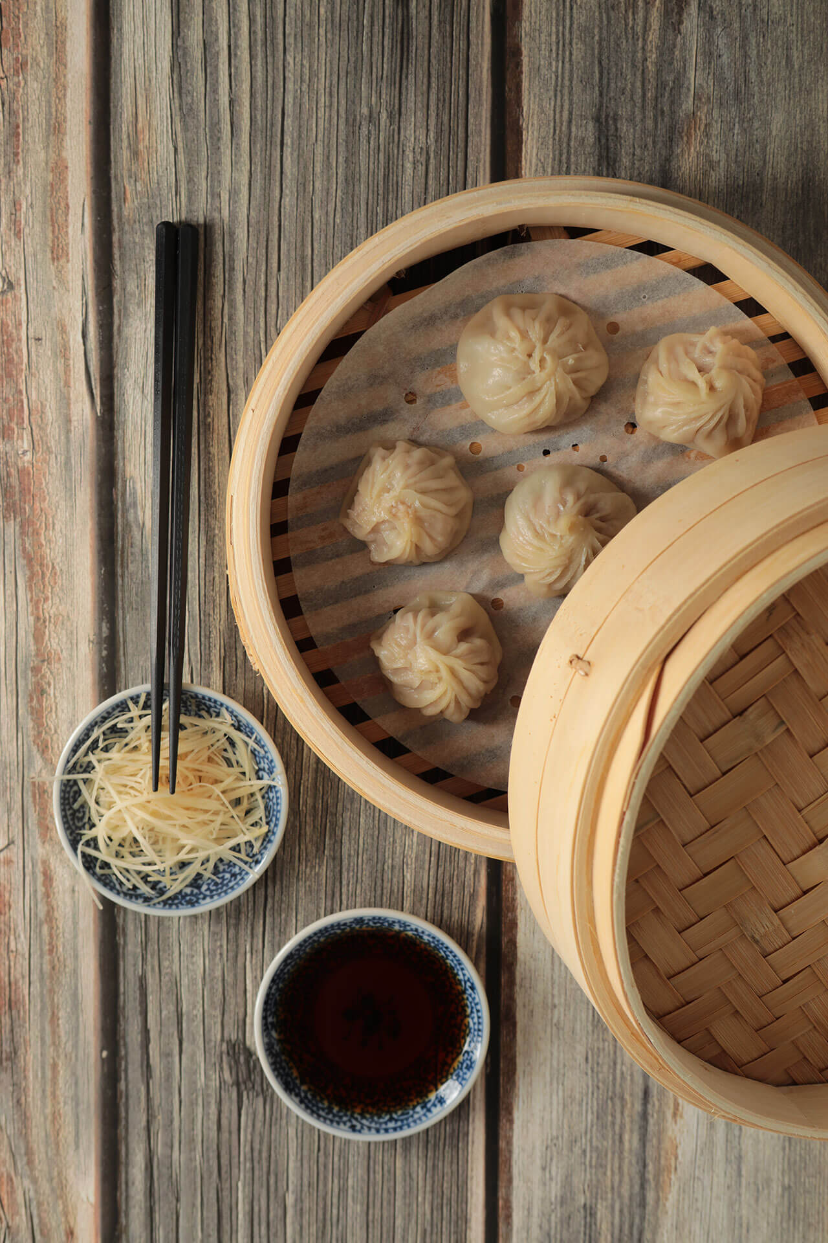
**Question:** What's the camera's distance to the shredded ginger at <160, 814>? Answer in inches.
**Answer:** Roughly 17.7 in from the viewpoint.

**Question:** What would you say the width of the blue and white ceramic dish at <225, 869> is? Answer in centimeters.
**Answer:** 9.4 cm or so.

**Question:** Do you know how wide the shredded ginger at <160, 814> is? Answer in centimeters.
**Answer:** About 7.8 cm across.

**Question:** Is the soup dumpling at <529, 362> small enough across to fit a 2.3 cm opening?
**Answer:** Nope.

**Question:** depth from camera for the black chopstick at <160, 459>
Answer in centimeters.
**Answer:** I'd estimate 43.2 cm.

